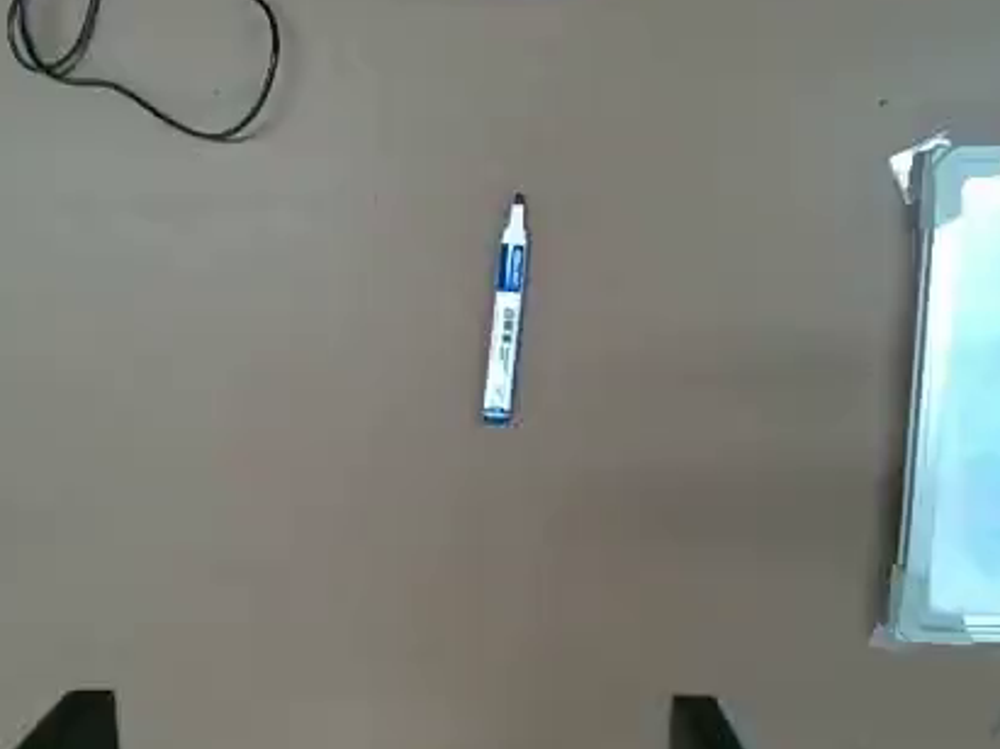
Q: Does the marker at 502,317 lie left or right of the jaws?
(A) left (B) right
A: B
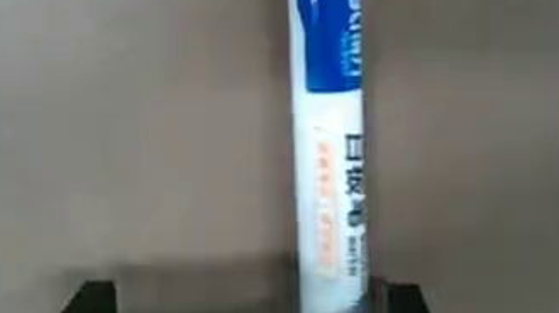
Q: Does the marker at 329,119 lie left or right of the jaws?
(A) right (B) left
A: A
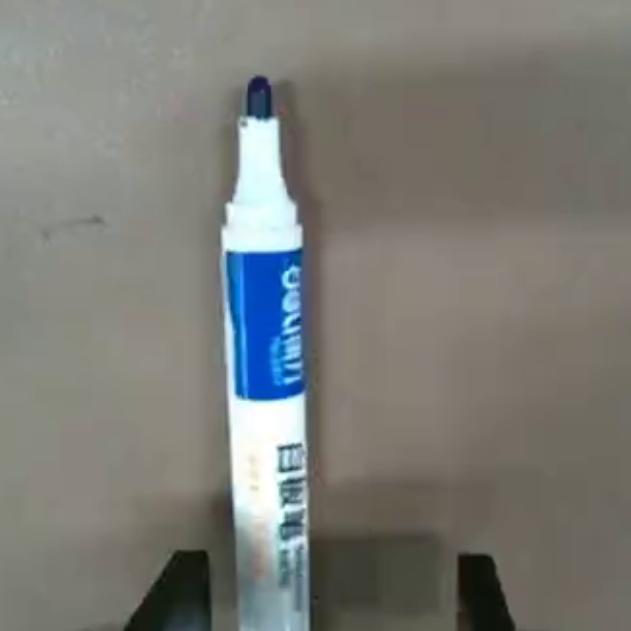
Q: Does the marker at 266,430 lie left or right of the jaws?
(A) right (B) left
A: B
